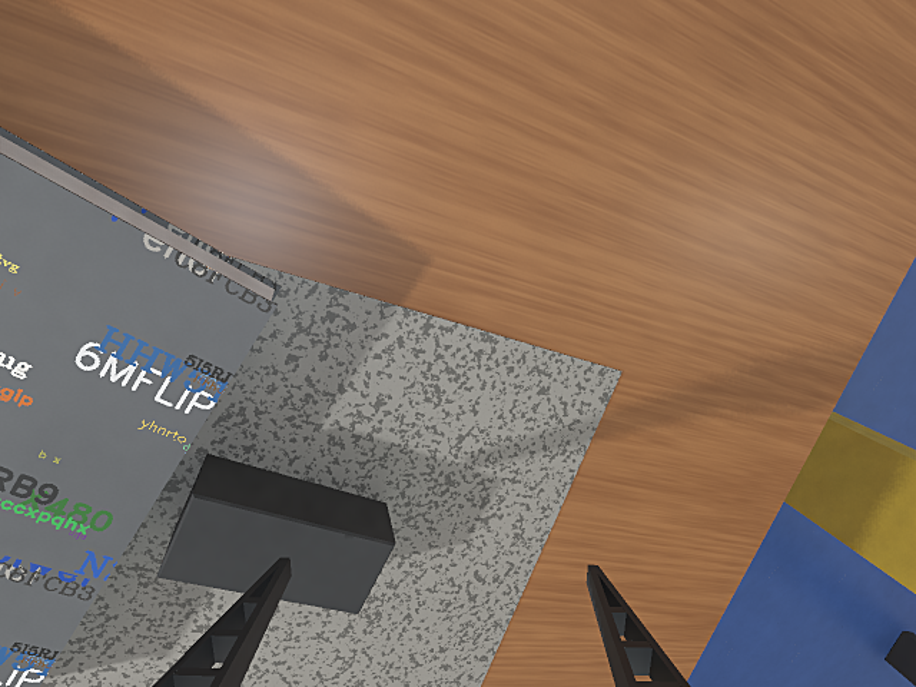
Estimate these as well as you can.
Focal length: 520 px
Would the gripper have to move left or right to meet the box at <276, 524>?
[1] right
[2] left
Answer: [2] left
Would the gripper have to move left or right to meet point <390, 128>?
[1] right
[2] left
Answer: [2] left
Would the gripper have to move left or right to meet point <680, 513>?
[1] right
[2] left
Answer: [1] right
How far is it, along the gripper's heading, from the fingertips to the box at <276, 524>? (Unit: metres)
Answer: 0.010 metres
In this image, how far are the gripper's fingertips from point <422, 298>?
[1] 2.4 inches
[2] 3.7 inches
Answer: [2] 3.7 inches
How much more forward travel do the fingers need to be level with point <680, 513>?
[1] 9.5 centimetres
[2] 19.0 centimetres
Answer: [1] 9.5 centimetres
